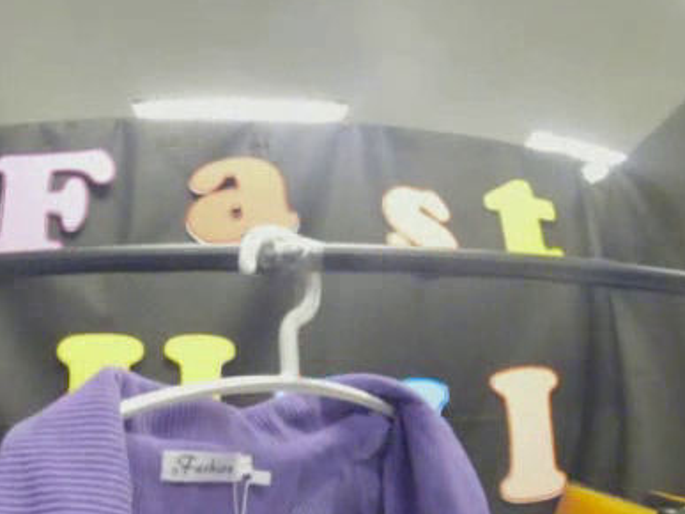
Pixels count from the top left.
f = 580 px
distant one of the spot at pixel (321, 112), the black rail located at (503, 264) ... the spot at pixel (321, 112)
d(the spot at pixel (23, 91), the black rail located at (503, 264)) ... 293 cm
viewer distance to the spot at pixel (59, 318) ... 97 cm
